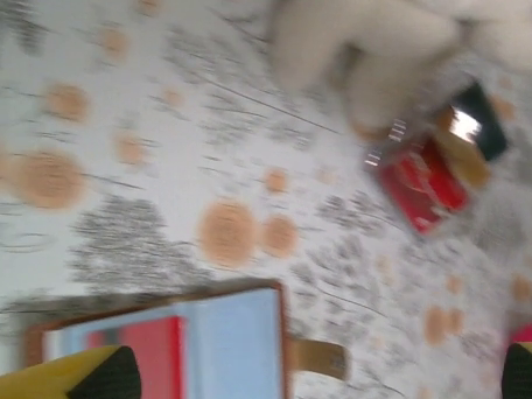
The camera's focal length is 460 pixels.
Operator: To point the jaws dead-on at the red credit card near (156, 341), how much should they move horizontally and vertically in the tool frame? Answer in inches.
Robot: 3.3 in left, 3.8 in down
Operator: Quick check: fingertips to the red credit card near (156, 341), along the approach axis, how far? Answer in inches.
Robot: 4.3 in
